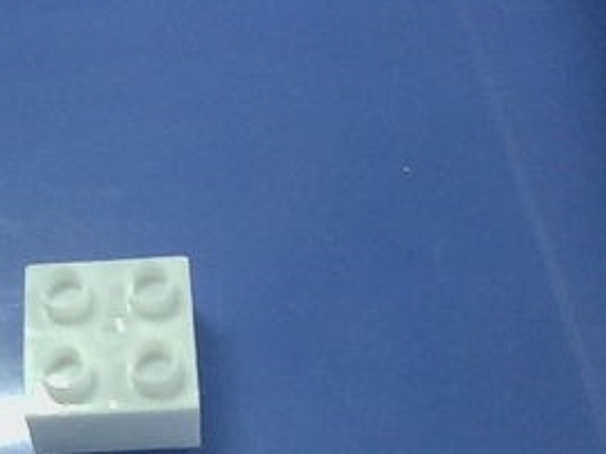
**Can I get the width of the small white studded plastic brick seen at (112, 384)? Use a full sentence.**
The small white studded plastic brick seen at (112, 384) measures 3.2 cm across.

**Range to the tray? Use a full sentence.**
Along the camera's viewing axis, the tray is 25.6 cm out.

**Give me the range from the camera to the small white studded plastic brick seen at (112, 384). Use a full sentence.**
Relative to the camera, the small white studded plastic brick seen at (112, 384) sits at a depth of 19.5 cm.

